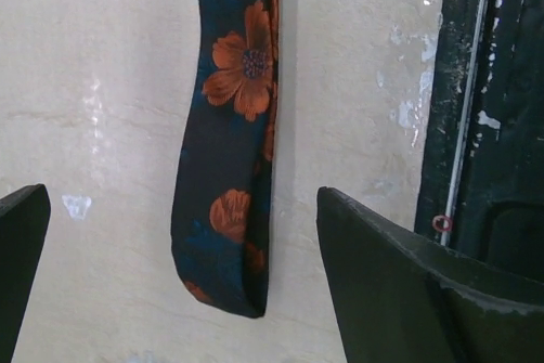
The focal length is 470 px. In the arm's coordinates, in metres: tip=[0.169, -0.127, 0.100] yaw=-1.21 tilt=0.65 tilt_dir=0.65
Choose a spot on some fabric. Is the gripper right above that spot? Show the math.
Fabric: at (222, 199)
Spot straight below the gripper: (220, 141)
Gap right in the picture ~ 0.001 m
Gap up in the picture ~ -0.027 m
Picture right, in the arm's axes = (cos(yaw), sin(yaw)) = (cos(-1.21), sin(-1.21)) = (0.353, -0.936)
Picture up, in the arm's axes = (-sin(yaw), cos(yaw)) = (0.936, 0.353)
Move = gap right * picture right + gap up * picture up = 0.001 * (0.353, -0.936) + (-0.027) * (0.936, 0.353) = (-0.025, -0.010) m
Goal = tip + move = (0.169, -0.127) + (-0.025, -0.010) = (0.144, -0.137) m
Distance to move = sqrt((-0.025)**2 + (-0.010)**2) = 0.027 m
Lined up (within 0.02 m)? 0.027 >= 0.02, so no
